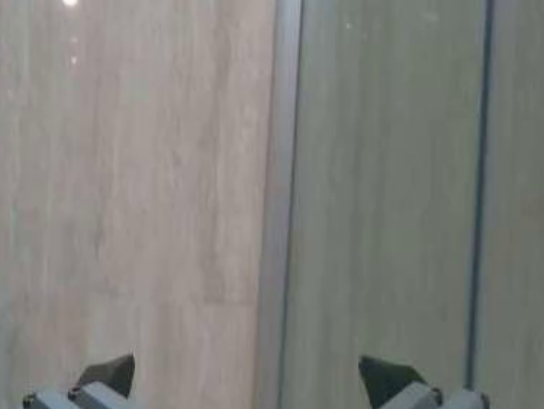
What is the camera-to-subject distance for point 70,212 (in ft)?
2.067

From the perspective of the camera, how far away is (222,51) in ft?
2.340

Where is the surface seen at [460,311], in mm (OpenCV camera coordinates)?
(155, 67, 411)

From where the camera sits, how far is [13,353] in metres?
0.602

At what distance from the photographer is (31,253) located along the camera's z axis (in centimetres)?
61.0

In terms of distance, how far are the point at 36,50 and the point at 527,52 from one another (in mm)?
564

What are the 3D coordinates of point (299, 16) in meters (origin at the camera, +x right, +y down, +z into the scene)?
(0.039, -0.208, 0.717)

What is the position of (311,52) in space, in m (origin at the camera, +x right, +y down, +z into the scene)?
(0.055, -0.164, 0.699)

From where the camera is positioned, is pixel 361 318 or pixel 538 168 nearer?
pixel 538 168

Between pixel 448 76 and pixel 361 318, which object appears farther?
pixel 361 318

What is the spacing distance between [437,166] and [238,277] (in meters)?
0.353

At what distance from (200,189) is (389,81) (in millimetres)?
300

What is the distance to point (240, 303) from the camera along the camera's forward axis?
71.9 centimetres

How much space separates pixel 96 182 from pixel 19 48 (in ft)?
0.545

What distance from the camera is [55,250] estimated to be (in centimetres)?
62.2

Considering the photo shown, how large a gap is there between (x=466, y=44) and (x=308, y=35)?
313 mm

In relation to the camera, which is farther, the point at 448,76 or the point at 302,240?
the point at 302,240

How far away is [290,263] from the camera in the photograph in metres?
0.698

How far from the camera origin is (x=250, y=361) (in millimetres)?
723

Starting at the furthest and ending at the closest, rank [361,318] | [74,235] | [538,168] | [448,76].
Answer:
1. [74,235]
2. [361,318]
3. [448,76]
4. [538,168]

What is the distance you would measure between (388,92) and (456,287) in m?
0.181

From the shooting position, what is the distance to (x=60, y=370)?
623mm

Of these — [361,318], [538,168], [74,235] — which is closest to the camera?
[538,168]
